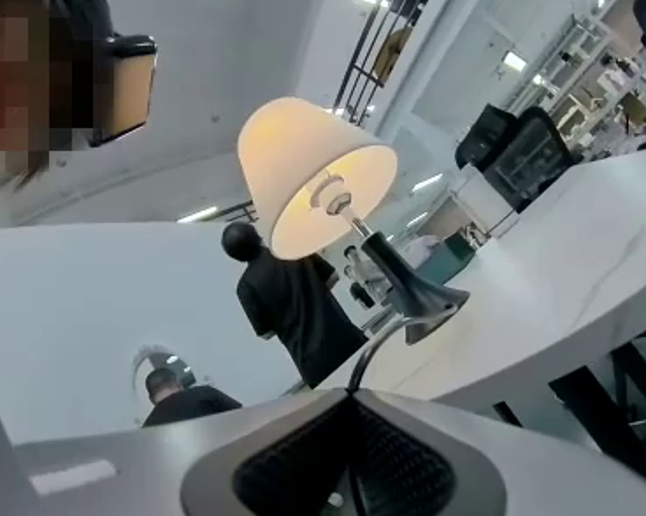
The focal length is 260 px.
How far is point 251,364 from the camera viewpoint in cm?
197.4

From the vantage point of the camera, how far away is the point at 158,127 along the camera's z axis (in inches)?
159.26

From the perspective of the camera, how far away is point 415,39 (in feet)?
7.775

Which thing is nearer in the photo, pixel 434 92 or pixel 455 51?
pixel 455 51

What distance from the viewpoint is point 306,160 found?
0.898 ft

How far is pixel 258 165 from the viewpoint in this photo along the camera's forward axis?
12.72 inches

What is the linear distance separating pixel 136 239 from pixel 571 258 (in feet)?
9.080

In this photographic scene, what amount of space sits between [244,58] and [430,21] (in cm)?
303.6

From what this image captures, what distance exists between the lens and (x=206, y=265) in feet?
7.565

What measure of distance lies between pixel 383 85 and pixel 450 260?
11.745ft

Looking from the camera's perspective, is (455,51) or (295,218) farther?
(455,51)

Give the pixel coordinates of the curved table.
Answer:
(629, 239)

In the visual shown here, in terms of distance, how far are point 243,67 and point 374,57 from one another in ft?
7.303

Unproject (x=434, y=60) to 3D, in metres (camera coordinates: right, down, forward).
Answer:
(1.180, -2.231, 2.401)

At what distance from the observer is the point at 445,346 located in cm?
18.1

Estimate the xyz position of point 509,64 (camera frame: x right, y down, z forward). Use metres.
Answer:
(2.577, -2.831, 2.730)

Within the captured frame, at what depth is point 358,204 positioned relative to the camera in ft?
1.389

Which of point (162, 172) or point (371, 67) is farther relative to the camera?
point (162, 172)
